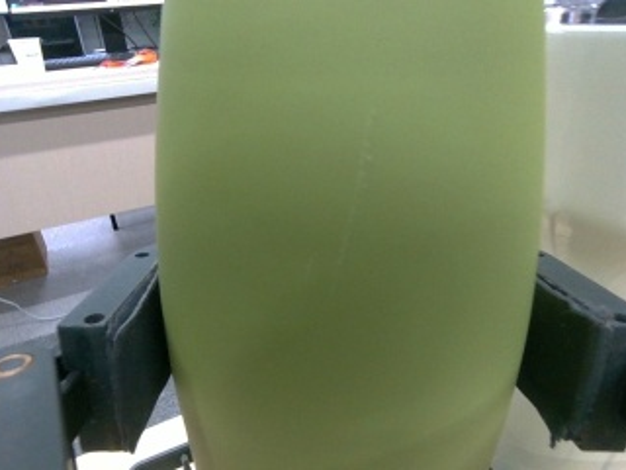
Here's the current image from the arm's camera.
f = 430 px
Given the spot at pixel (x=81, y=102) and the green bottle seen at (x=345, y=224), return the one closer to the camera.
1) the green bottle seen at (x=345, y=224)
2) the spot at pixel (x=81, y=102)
1
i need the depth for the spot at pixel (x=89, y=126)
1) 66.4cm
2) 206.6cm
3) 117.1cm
3
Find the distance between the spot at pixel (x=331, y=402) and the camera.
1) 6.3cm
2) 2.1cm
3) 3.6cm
1
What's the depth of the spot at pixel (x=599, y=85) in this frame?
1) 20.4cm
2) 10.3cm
2
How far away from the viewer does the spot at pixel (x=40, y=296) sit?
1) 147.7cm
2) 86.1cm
1
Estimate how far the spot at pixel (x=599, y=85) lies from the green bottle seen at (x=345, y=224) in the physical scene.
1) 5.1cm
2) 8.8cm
2
